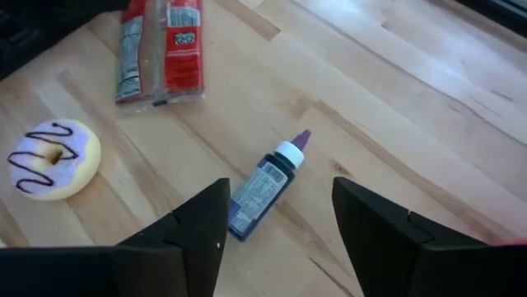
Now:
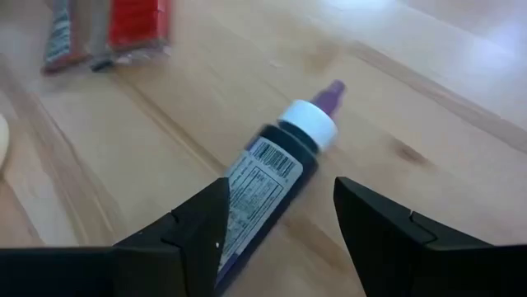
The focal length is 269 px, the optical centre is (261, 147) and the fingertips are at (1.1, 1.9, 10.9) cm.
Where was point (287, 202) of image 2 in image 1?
[278, 195]
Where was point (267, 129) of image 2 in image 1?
[268, 156]
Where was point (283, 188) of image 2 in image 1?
[278, 188]
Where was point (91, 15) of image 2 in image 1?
[153, 68]
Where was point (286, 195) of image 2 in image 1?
[279, 191]
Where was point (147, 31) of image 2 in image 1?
[191, 83]
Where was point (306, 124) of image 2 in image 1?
[289, 154]
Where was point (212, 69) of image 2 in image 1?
[232, 111]
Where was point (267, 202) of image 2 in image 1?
[270, 194]
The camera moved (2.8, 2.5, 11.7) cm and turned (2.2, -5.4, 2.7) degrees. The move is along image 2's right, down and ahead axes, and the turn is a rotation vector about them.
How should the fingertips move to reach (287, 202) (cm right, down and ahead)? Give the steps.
In image 1: (278, 195)
Lens distortion: small
With the camera's turn undone = (278, 195) rotated by (-2.2, 5.4, -2.7) degrees = (306, 205)
Disparity in x = 306 - 287 = 19 px
Pixels from centre = 306 - 261 = 45 px
Depth = (focal length × move right - pixels from centre × move ahead) / disparity = (269 × 2.8 - 45 × 11.7) / 19 = (753.2 - 526.5) / 19 = 226.7 / 19 = 11.9 cm
Right of the camera = (x - centre x) × depth / focal length = (287 - 261) × 11.9 / 269 = 1.2 cm
Down from the camera = (y - centre y) × depth / focal length = (202 - 147) × 11.9 / 269 = 2.4 cm
Offset = (right, down, depth) - fingertips = (1.2, 2.4, 11.9) - (1.1, 1.9, 10.9) = (0.1, 0.5, 1.0) cm
Between the fingers? maybe
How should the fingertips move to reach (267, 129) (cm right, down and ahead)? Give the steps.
In image 1: (268, 156)
Lens distortion: small
With the camera's turn undone = (268, 156) rotated by (-2.2, 5.4, -2.7) degrees = (294, 166)
Disparity in y = 166 - 129 = 37 px
Pixels from centre = 166 - 147 = 19 px
Depth = (focal length × move down - pixels from centre × move ahead) / disparity = (269 × 2.5 - 19 × 11.7) / 37 = (672.5 - 222.3) / 37 = 450.2 / 37 = 12.2 cm
Right of the camera = (x - centre x) × depth / focal length = (267 - 261) × 12.2 / 269 = 0.3 cm
Down from the camera = (y - centre y) × depth / focal length = (129 - 147) × 12.2 / 269 = -0.8 cm
Offset = (right, down, depth) - fingertips = (0.3, -0.8, 12.2) - (1.1, 1.9, 10.9) = (-0.8, -2.7, 1.3) cm
Between the fingers? no
